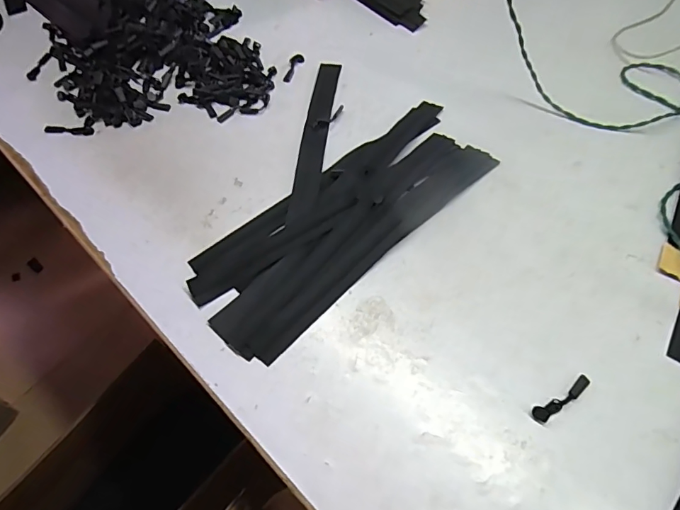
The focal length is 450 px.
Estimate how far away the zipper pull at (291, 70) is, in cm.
63.3
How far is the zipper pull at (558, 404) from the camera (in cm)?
38.2
